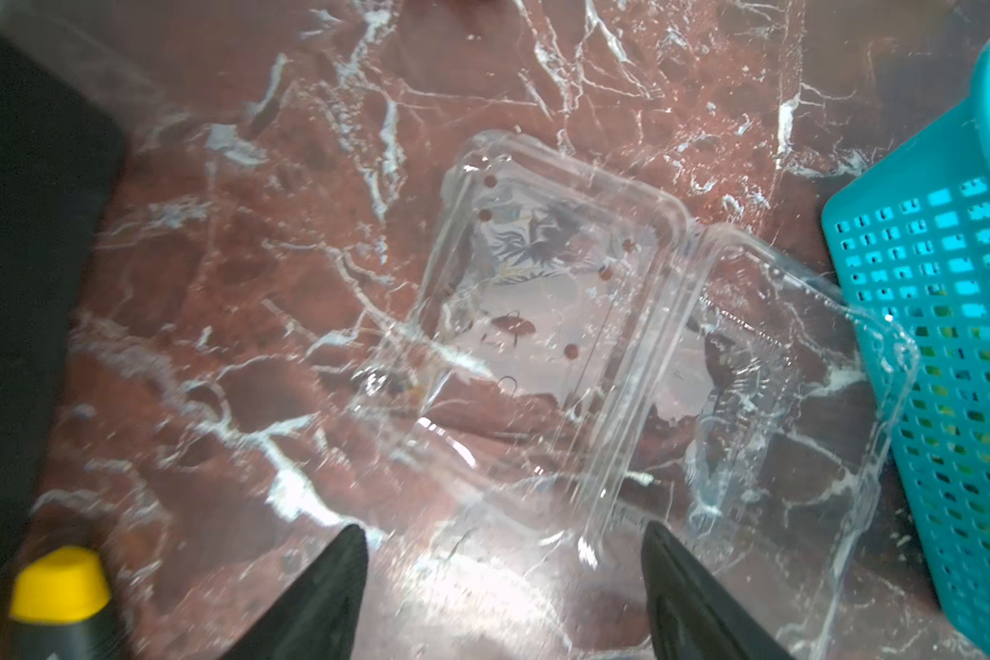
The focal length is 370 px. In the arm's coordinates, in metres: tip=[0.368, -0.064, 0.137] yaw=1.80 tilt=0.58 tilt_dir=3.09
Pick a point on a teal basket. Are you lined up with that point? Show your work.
Teal basket: pixel (927, 227)
Spot straight below the gripper: (464, 439)
Gap right in the picture ≈ 0.228 m
Gap up in the picture ≈ 0.105 m
Picture right, in the arm's axes = (cos(yaw), sin(yaw)) = (cos(1.80), sin(1.80)) = (-0.227, 0.974)
Picture up, in the arm's axes = (-sin(yaw), cos(yaw)) = (-0.974, -0.227)
Move = gap right * picture right + gap up * picture up = 0.228 * (-0.227, 0.974) + 0.105 * (-0.974, -0.227) = (-0.154, 0.198) m
New position = tip + move = (0.368, -0.064) + (-0.154, 0.198) = (0.214, 0.134) m
Distance to move = sqrt((-0.154)^2 + 0.198^2) = 0.251 m
Lined up (within 0.02 m)? 0.251 >= 0.02, so no
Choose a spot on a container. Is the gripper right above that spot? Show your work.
Container: pixel (619, 374)
Spot straight below the gripper: (464, 439)
Gap right in the picture ≈ 0.094 m
Gap up in the picture ≈ 0.034 m
Picture right, in the arm's axes = (cos(yaw), sin(yaw)) = (cos(1.80), sin(1.80)) = (-0.227, 0.974)
Picture up, in the arm's axes = (-sin(yaw), cos(yaw)) = (-0.974, -0.227)
Move = gap right * picture right + gap up * picture up = 0.094 * (-0.227, 0.974) + 0.034 * (-0.974, -0.227) = (-0.054, 0.084) m
New position = tip + move = (0.368, -0.064) + (-0.054, 0.084) = (0.314, 0.020) m
Distance to move = sqrt((-0.054)^2 + 0.084^2) = 0.100 m
Lined up (within 0.02 m)? 0.100 >= 0.02, so no
